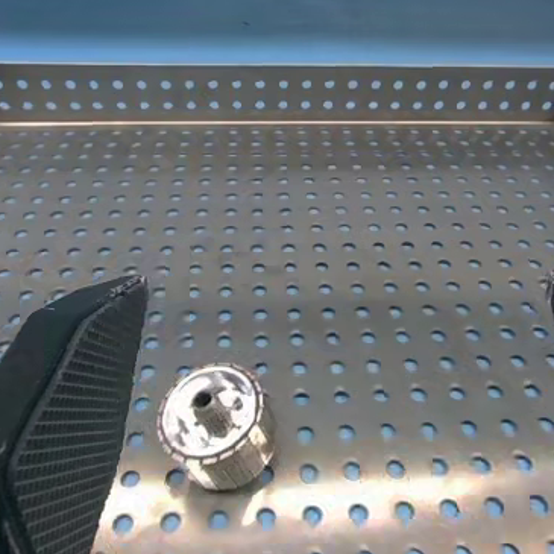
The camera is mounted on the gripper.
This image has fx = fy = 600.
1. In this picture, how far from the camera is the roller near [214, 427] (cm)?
19.0
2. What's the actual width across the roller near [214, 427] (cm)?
3.4
